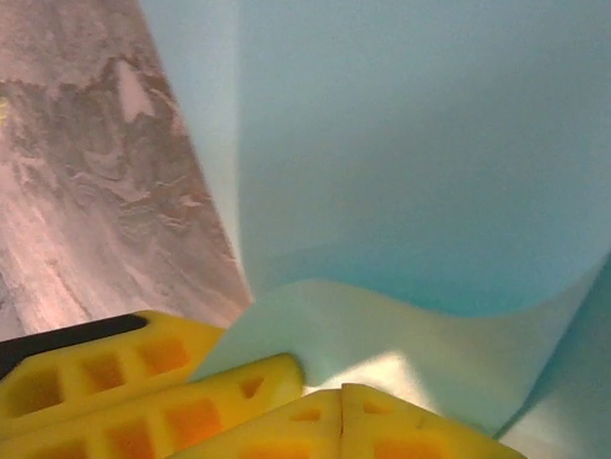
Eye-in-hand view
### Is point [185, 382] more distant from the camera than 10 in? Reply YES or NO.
NO.

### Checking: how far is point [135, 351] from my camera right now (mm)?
111 mm.

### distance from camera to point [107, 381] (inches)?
4.3 in.

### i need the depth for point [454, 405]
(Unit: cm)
8.2 cm.

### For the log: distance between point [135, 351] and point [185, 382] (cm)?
1.5 cm.

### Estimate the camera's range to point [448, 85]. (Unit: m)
0.065 m.

